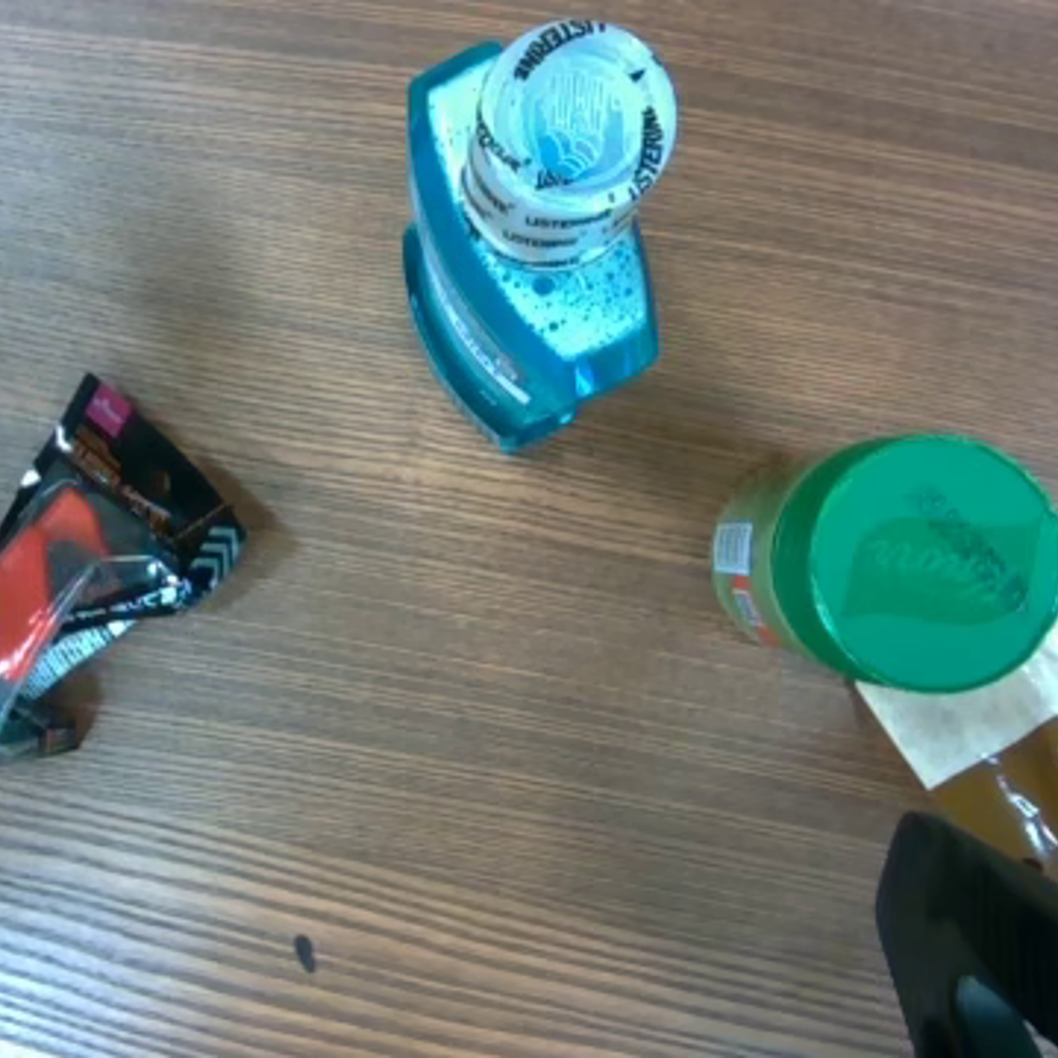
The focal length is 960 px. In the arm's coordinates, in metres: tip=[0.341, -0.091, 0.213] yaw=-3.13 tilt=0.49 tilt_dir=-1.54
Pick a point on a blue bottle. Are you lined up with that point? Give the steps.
Blue bottle: pixel (545, 113)
Spot straight below the gripper: (410, 653)
Offset right in the picture ≈ 0.021 m
Offset up in the picture ≈ 0.100 m
Picture right, in the arm's axes = (cos(yaw), sin(yaw)) = (cos(-3.13), sin(-3.13)) = (-1.000, -0.012)
Picture up, in the arm's axes = (-sin(yaw), cos(yaw)) = (0.012, -1.000)
Move = offset right × picture right + offset up × picture up = 0.021 × (-1.000, -0.012) + 0.100 × (0.012, -1.000) = (-0.020, -0.100) m
Target = tip + move = (0.341, -0.091) + (-0.020, -0.100) = (0.321, -0.191) m
Length of the move = √((-0.020)² + (-0.100)²) = 0.102 m
Lined up (within 0.02 m)? 0.102 ≥ 0.02, so no
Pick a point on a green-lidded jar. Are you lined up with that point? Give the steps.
Green-lidded jar: pixel (891, 553)
Spot straight below the gripper: (410, 653)
Offset right in the picture ≈ 0.119 m
Offset up in the picture ≈ 0.033 m
Picture right, in the arm's axes = (cos(yaw), sin(yaw)) = (cos(-3.13), sin(-3.13)) = (-1.000, -0.012)
Picture up, in the arm's axes = (-sin(yaw), cos(yaw)) = (0.012, -1.000)
Move = offset right × picture right + offset up × picture up = 0.119 × (-1.000, -0.012) + 0.033 × (0.012, -1.000) = (-0.119, -0.034) m
Target = tip + move = (0.341, -0.091) + (-0.119, -0.034) = (0.222, -0.125) m
Length of the move = √((-0.119)² + (-0.034)²) = 0.124 m
Lined up (within 0.02 m)? 0.124 ≥ 0.02, so no
